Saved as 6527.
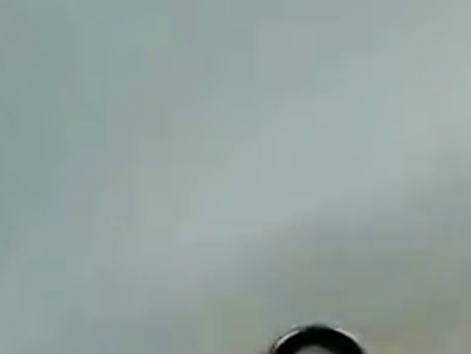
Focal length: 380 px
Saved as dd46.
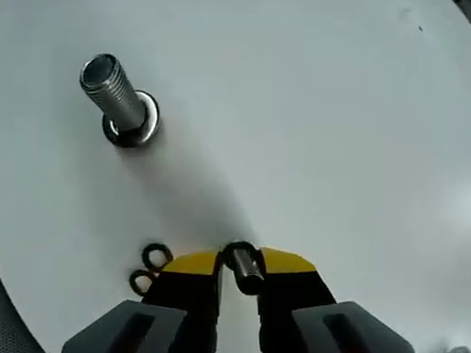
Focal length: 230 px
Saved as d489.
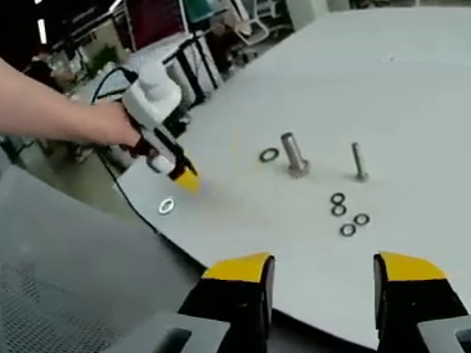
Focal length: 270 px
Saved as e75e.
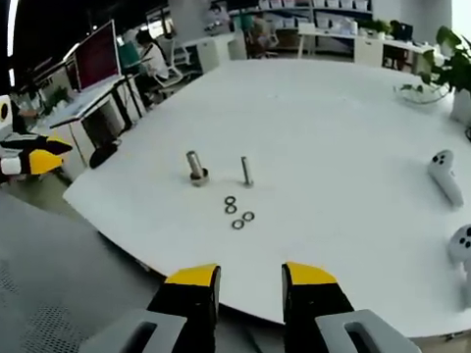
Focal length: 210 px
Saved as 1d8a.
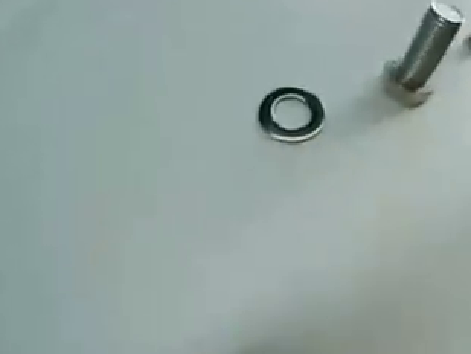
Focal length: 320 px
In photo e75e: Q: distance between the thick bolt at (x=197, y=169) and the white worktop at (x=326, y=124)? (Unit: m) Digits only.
0.329

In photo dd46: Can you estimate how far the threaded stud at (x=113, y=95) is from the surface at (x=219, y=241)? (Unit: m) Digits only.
0.099

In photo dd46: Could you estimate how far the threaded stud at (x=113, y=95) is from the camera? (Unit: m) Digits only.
0.082

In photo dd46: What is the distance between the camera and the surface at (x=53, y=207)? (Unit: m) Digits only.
0.121

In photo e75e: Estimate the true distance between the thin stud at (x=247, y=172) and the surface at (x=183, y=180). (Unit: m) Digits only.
0.144

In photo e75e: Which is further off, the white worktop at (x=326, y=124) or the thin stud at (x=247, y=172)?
white worktop

